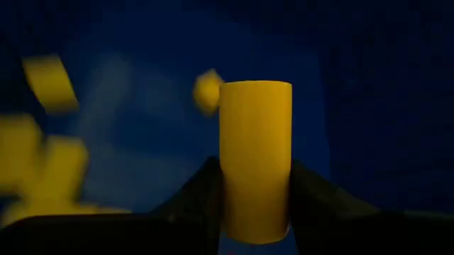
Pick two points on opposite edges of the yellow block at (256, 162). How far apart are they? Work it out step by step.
Actual size: about 2.9 cm
Edge pixels: (220, 162), (291, 162)
Size in the image = 291 - 220 = 71 px
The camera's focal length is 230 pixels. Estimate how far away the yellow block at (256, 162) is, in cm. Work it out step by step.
Depth = focal length * actual size / size in the image = 230 * 2.9 / 71 = 9.4 cm
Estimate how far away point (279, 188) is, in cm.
9.2
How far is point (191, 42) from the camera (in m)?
0.333
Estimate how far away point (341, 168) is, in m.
0.315
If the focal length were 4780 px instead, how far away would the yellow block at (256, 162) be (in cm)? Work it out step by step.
Depth = focal length * actual size / size in the image = 4780 * 2.9 / 71 = 195.2 cm
